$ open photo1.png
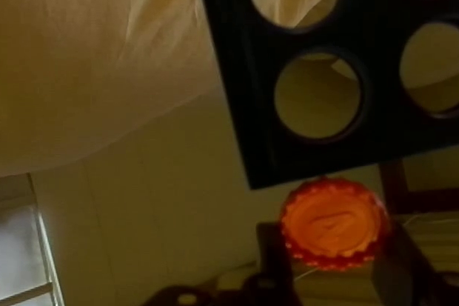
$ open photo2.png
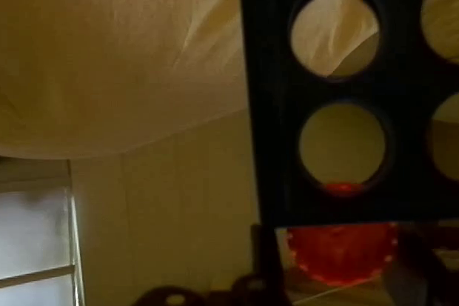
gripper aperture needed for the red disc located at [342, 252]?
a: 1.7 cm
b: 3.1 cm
a
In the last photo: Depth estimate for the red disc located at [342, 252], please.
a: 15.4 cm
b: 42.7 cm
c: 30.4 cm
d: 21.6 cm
a
